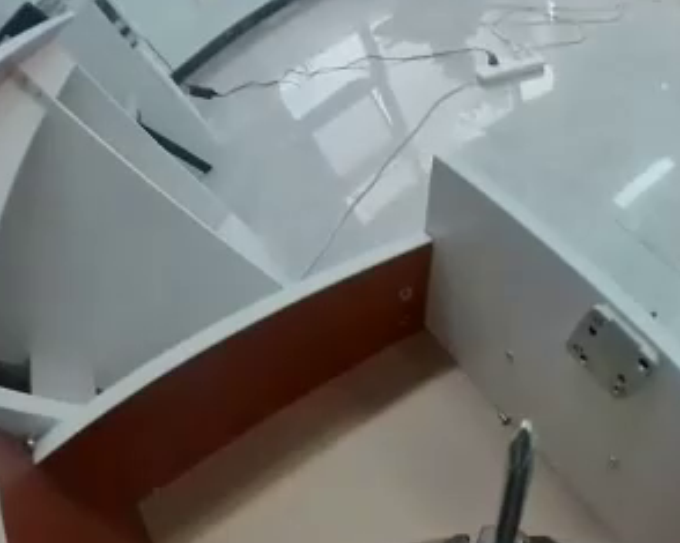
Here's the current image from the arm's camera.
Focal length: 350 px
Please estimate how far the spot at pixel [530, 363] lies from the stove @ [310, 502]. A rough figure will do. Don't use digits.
can't see any stove

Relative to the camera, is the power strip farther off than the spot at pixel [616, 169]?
yep

